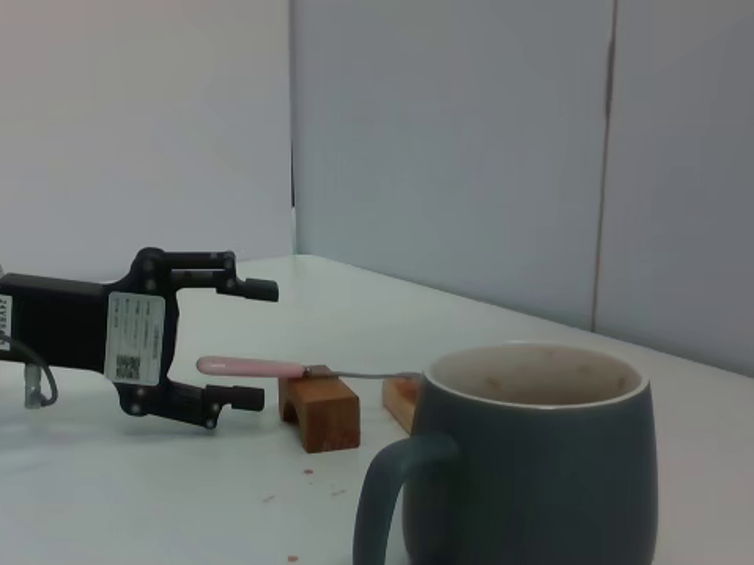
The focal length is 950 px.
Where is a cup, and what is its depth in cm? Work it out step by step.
Position in the image: (524, 468)
Edges: (373, 461), (656, 508)
Apparent size = √((656 - 373)² + (508 - 461)²) = 287 px
Actual size ≈ 10.3 cm
Distance from the camera = focal length · actual size / apparent size = 950 · 10.3 / 287 = 34.1 cm
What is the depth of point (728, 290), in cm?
61.6
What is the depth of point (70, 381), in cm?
64.0
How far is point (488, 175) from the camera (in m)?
0.771
